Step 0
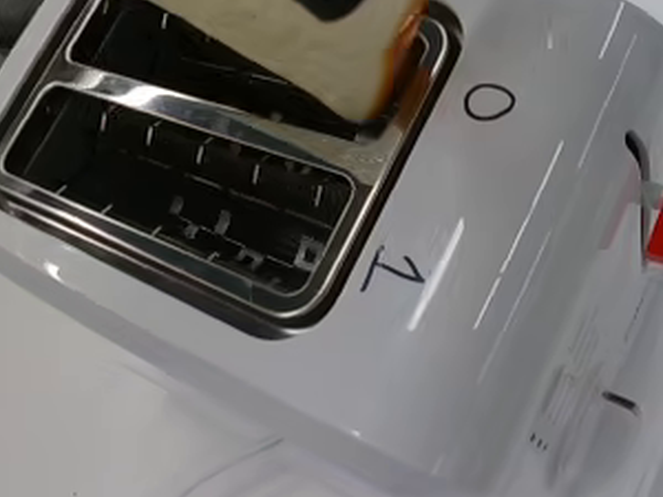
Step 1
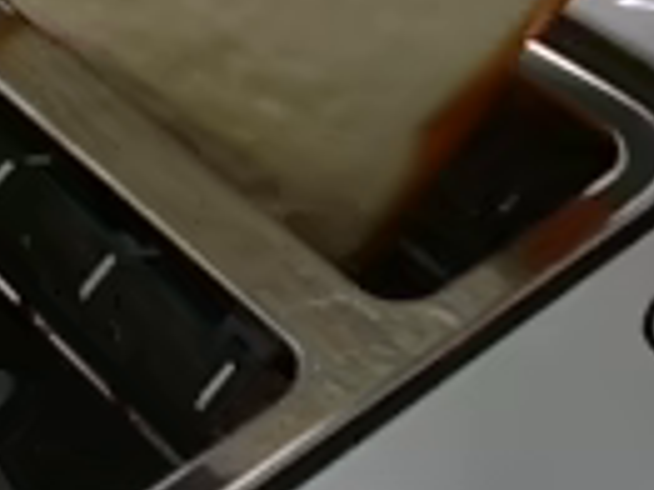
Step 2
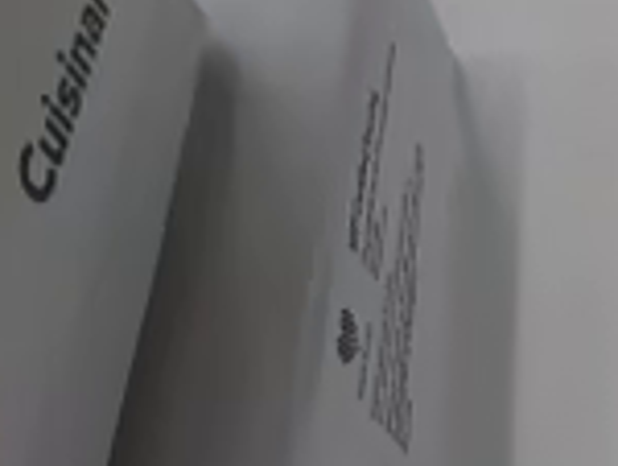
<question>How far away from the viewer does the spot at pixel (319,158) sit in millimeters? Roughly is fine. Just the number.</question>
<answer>192</answer>
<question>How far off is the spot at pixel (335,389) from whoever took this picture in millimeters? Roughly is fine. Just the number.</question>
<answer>180</answer>
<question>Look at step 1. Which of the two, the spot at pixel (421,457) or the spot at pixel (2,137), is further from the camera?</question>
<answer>spot at pixel (2,137)</answer>
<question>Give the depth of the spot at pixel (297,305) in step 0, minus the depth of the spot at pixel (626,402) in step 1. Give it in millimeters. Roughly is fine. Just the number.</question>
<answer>32</answer>
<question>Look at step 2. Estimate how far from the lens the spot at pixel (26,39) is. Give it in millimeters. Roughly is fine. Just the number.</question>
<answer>160</answer>
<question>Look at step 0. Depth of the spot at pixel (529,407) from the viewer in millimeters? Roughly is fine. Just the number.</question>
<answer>169</answer>
